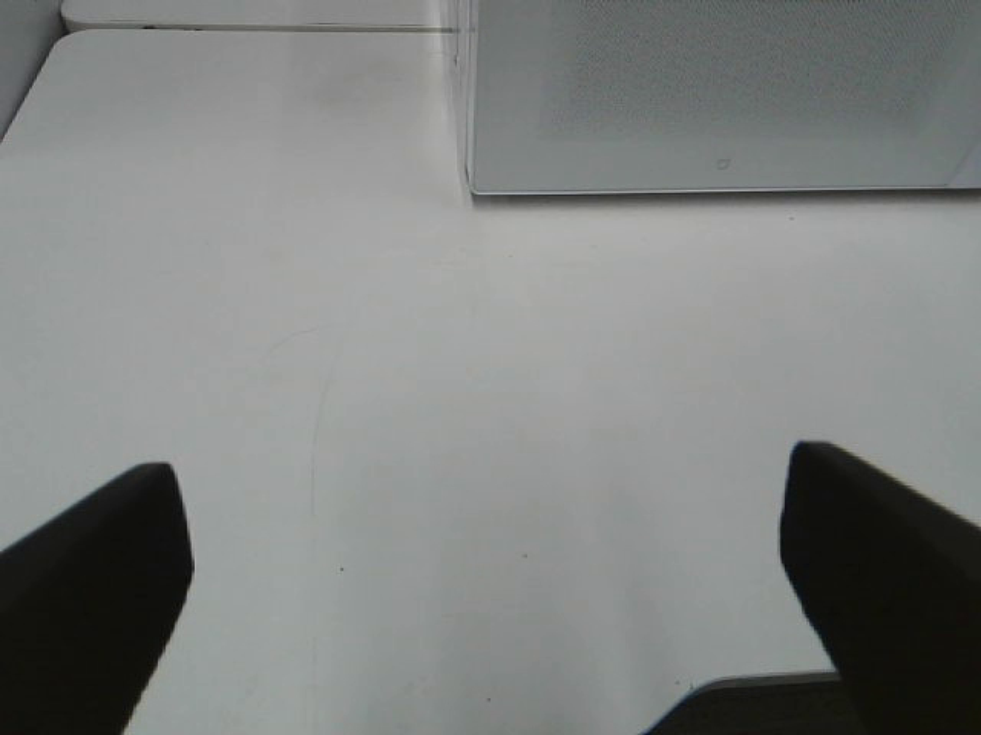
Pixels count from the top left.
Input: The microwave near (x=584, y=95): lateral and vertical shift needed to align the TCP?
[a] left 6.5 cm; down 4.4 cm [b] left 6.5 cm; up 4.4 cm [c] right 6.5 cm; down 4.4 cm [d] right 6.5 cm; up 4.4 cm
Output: d
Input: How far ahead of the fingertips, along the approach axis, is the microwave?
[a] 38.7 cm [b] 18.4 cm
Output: a
